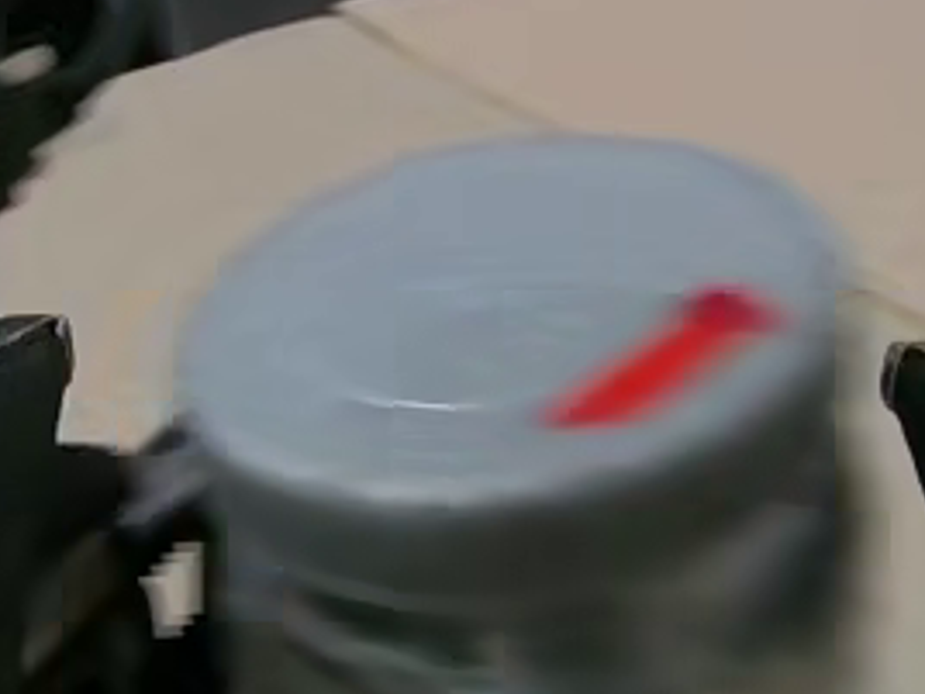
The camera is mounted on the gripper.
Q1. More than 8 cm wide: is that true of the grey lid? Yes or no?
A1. no

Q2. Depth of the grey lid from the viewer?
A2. 9.6 cm

